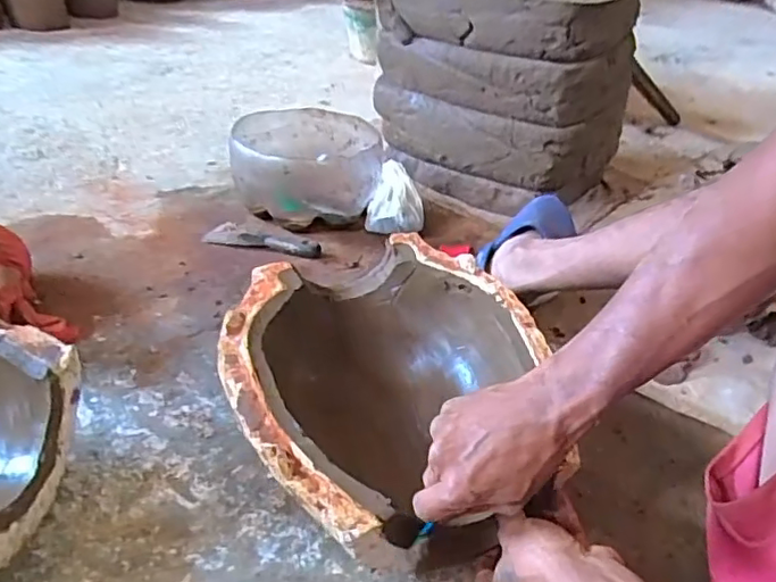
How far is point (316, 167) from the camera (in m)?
1.01
